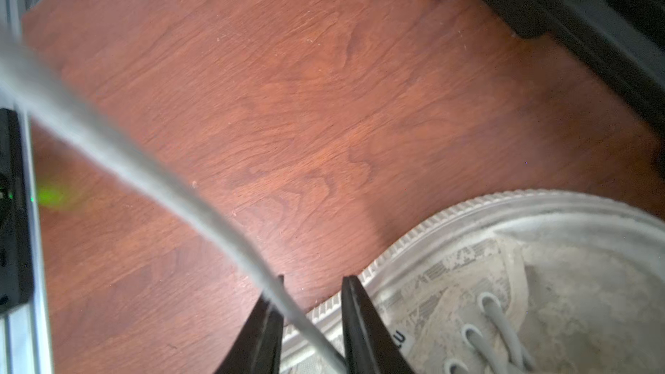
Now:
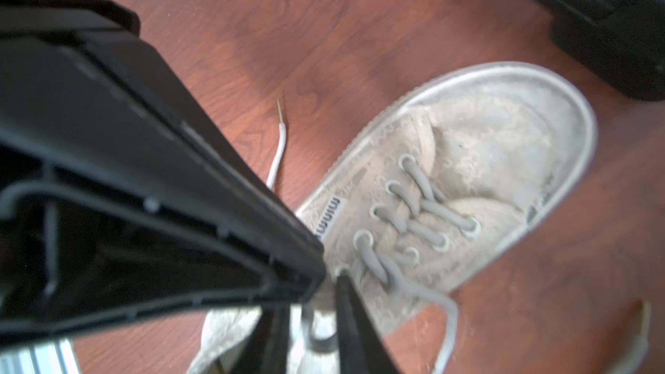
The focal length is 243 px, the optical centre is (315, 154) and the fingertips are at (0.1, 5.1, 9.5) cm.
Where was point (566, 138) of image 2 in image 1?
out of view
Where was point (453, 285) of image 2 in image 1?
out of view
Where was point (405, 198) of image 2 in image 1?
[491, 362]
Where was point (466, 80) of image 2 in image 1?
[574, 222]
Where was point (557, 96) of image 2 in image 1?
out of view
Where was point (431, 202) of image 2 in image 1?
[520, 370]
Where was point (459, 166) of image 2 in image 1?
[544, 312]
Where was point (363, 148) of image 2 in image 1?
[434, 269]
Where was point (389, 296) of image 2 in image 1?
out of view
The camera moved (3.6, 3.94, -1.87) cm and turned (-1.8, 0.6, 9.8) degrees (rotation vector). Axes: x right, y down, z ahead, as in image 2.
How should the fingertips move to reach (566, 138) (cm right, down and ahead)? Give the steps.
Same point in image 1: out of view, so can't triangulate
Depth ≈ 11.0 cm
Right of the camera = (x − centre x) × depth ÷ focal length = (566 − 315) × 11.0 ÷ 243 = 11.4 cm
Down from the camera = (y − centre y) × depth ÷ focal length = (138 − 154) × 11.0 ÷ 243 = -0.7 cm
Offset = (right, down, depth) − fingertips = (11.4, -0.7, 11.0) − (0.1, 5.1, 9.5) = (11.3, -5.8, 1.5) cm
Would the fingertips close on that exact spot? no
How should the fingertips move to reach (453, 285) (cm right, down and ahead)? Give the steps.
Same point in image 1: out of view, so can't triangulate
Depth ≈ 11.4 cm
Right of the camera ≈ 6.5 cm
Down from the camera ≈ 5.8 cm
Offset = (right, down, depth) − fingertips = (6.5, 5.8, 11.4) − (0.1, 5.1, 9.5) = (6.4, 0.7, 1.9) cm
Would the fingertips close on that exact spot? no
